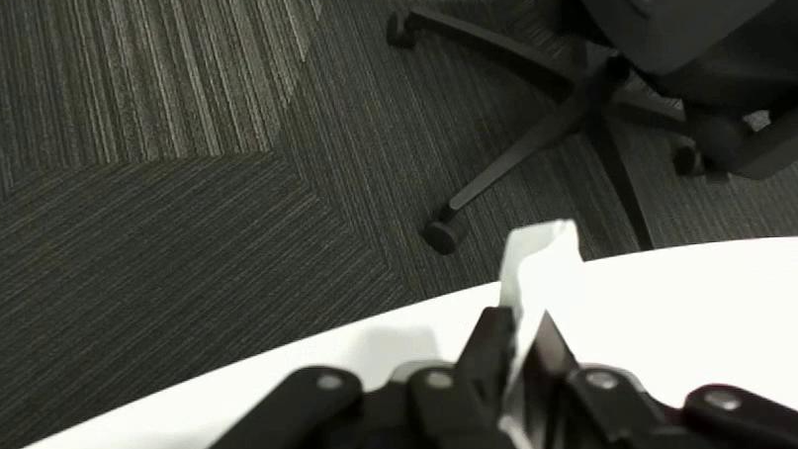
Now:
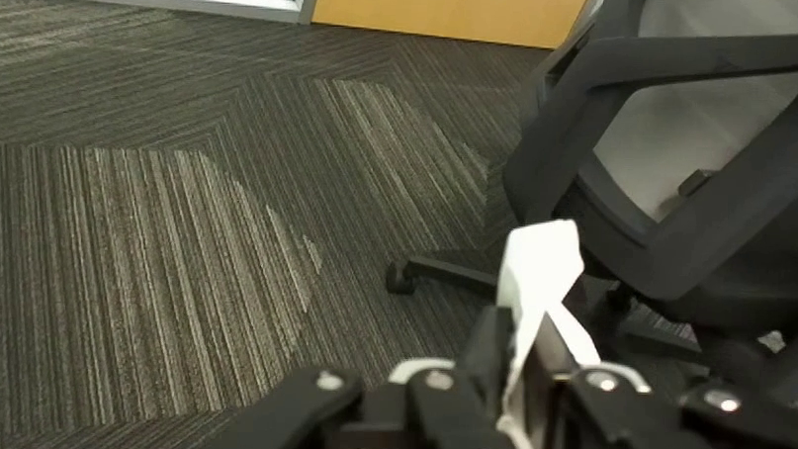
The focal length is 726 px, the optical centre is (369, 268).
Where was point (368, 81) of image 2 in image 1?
out of view
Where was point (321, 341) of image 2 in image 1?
[319, 93]
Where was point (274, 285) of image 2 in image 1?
[272, 30]
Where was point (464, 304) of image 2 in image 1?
[465, 62]
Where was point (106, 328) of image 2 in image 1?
[104, 68]
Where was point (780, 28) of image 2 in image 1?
out of view
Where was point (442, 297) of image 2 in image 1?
[443, 52]
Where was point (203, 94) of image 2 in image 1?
out of view
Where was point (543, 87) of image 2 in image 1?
out of view
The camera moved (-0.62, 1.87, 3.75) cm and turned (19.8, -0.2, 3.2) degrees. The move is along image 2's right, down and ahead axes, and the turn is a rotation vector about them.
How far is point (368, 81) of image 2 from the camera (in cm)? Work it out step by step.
In image 1: out of view, so can't triangulate
Depth ≈ 189.7 cm
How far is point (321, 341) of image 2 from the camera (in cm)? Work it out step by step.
In image 1: (319, 93)
Lens distortion: small
Without the rotation = (319, 93) rotated by (-19.8, 0.2, -3.2) degrees = (320, 350)
Parallax in y = 350 − 341 = 9 px, too small to triangulate
Depth ≈ 122.2 cm
